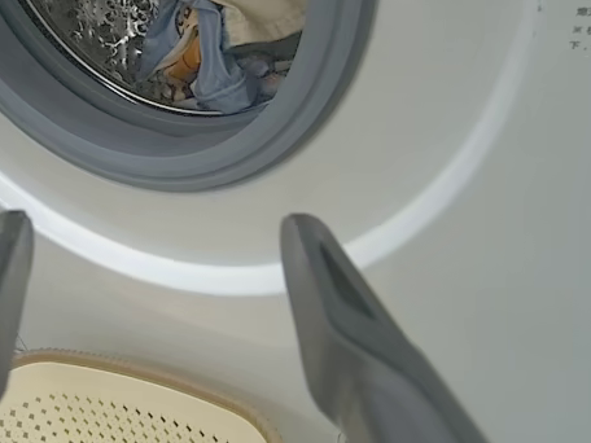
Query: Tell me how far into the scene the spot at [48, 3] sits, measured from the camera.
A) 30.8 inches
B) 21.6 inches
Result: B
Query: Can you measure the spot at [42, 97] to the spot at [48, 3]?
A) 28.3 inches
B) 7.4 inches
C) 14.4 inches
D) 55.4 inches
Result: B
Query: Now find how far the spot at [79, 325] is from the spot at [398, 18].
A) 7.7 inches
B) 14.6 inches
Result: B
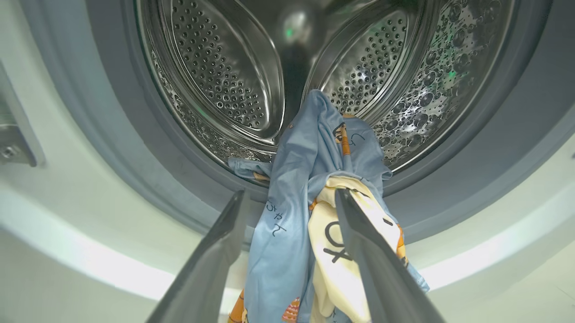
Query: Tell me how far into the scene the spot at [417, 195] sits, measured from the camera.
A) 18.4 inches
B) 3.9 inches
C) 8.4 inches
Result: C
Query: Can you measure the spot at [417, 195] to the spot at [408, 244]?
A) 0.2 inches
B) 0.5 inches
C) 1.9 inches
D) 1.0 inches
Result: C
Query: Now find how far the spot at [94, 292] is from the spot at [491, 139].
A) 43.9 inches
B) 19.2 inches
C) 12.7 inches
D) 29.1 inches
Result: C
